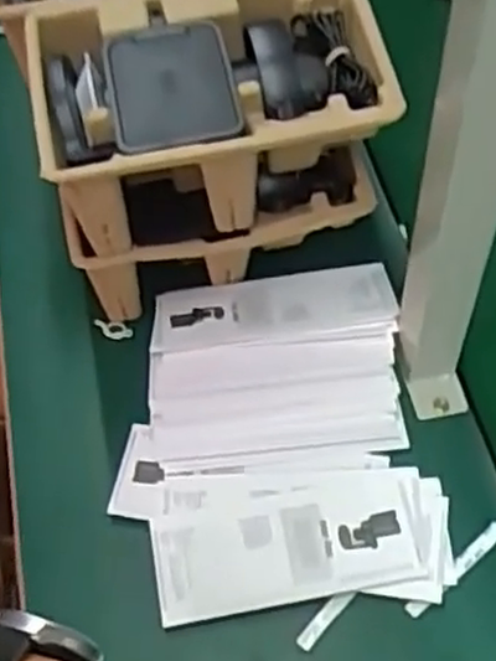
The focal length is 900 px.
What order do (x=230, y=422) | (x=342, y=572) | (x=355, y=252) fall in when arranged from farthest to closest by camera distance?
(x=355, y=252)
(x=230, y=422)
(x=342, y=572)

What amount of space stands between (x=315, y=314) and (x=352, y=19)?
21.8cm

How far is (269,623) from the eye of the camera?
0.601m

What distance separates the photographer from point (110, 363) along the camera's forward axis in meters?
0.732

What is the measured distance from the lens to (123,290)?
72.0 cm

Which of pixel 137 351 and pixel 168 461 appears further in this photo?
pixel 137 351

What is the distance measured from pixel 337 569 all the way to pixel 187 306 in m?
0.244

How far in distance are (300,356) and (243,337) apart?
0.153 feet

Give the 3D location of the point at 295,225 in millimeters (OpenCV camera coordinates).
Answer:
(35, -76, 655)

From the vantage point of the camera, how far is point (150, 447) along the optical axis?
2.187 ft

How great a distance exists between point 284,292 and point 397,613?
0.268 m

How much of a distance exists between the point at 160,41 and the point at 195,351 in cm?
22.6

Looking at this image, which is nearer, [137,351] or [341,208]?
[341,208]

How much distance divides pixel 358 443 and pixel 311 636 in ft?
0.464

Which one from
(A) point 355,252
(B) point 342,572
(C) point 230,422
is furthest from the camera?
(A) point 355,252

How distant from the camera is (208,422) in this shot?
0.668m

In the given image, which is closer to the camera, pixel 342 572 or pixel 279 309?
pixel 342 572

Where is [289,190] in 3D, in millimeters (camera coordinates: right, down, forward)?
(32, -107, 689)

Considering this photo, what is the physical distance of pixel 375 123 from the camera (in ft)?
1.837

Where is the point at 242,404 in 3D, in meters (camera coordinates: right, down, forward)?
(-0.004, 0.056, 0.671)

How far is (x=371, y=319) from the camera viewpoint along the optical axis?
68.9 centimetres

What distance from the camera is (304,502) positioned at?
2.074ft

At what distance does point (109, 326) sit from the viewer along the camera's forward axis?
741mm
